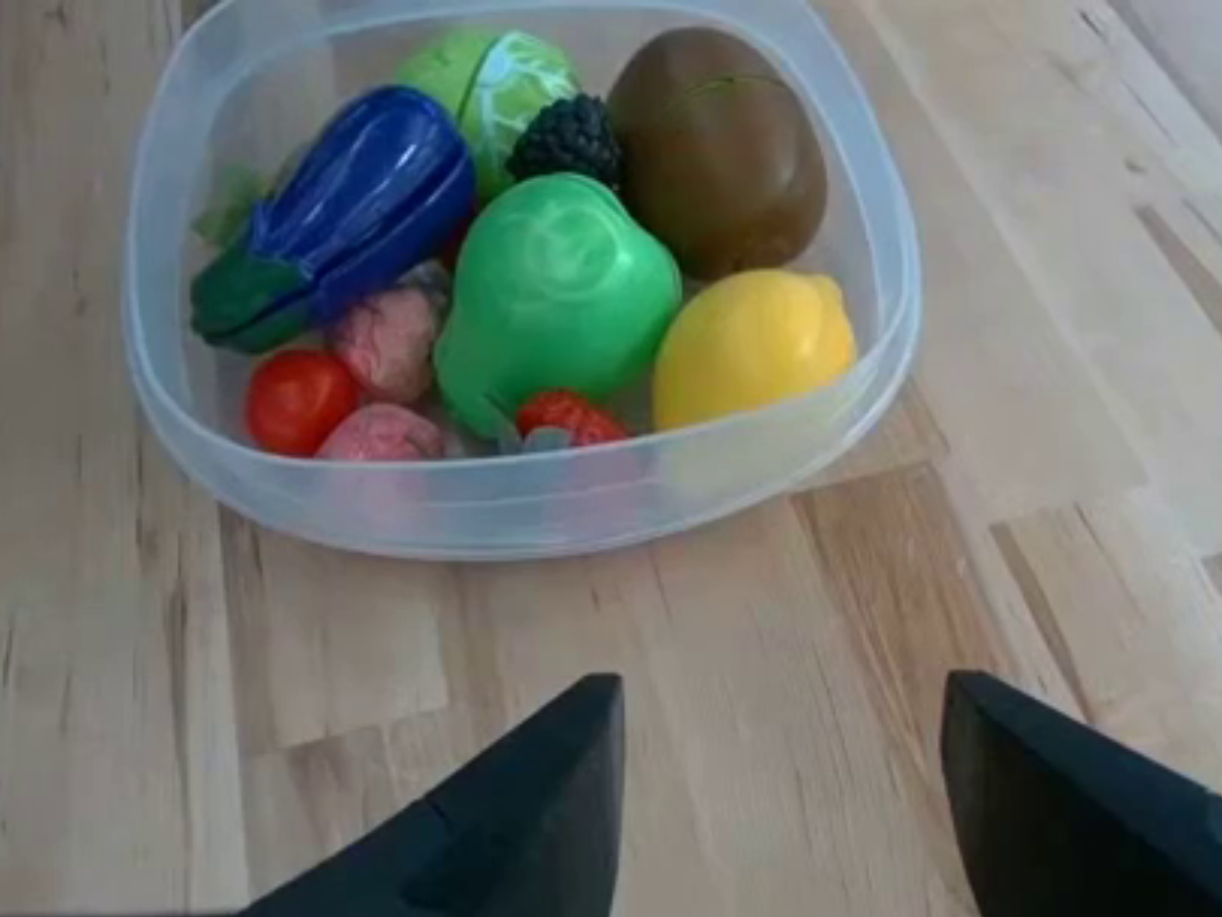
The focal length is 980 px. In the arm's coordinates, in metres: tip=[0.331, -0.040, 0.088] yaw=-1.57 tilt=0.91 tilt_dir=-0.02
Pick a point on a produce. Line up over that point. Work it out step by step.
Produce: at (556, 297)
Going straight down, the gripper lands at: (745, 901)
Gap right in the image ≈ -0.040 m
Gap up in the image ≈ 0.111 m
Image right, in the arm's axes = (cos(yaw), sin(yaw)) = (cos(-1.57), sin(-1.57)) = (0.001, -1.000)
Image up, in the arm's axes = (-sin(yaw), cos(yaw)) = (1.000, 0.001)
Move = gap right * image right + gap up * image up = -0.040 * (0.001, -1.000) + 0.111 * (1.000, 0.001) = (0.111, 0.040) m
Target = tip + move = (0.331, -0.040) + (0.111, 0.040) = (0.442, 0.000) m
Length of the move = sqrt(0.111^2 + 0.040^2) = 0.118 m
Lined up to begin with (within 0.02 m)? 0.118 >= 0.02, so no
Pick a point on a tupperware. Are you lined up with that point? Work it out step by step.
Tupperware: at (523, 496)
Going straight down, the gripper lands at: (745, 901)
Gap right in the image ≈ -0.046 m
Gap up in the image ≈ 0.073 m
Image right, in the arm's axes = (cos(yaw), sin(yaw)) = (cos(-1.57), sin(-1.57)) = (0.001, -1.000)
Image up, in the arm's axes = (-sin(yaw), cos(yaw)) = (1.000, 0.001)
Move = gap right * image right + gap up * image up = -0.046 * (0.001, -1.000) + 0.073 * (1.000, 0.001) = (0.073, 0.046) m
Target = tip + move = (0.331, -0.040) + (0.073, 0.046) = (0.404, 0.006) m
Length of the move = sqrt(0.073^2 + 0.046^2) = 0.086 m
Lined up (within 0.02 m)? 0.086 >= 0.02, so no
